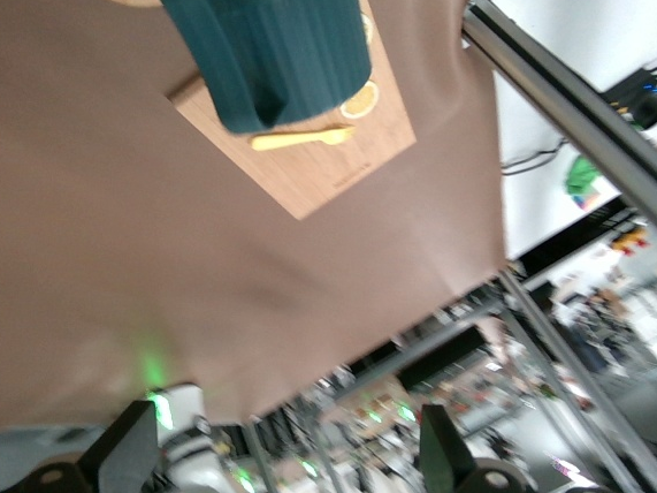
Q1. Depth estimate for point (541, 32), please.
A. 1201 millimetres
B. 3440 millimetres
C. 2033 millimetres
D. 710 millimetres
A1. D.

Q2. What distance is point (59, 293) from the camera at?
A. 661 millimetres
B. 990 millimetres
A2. A.

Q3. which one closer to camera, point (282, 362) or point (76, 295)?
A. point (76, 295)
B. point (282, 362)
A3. A.

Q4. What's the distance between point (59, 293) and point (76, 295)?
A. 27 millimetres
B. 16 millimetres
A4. A.

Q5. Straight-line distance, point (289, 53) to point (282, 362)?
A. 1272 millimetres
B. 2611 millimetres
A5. A.

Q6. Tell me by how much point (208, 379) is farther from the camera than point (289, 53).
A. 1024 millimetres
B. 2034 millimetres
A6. A.

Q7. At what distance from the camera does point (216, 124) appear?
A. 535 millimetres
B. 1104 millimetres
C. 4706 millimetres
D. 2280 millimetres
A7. A.

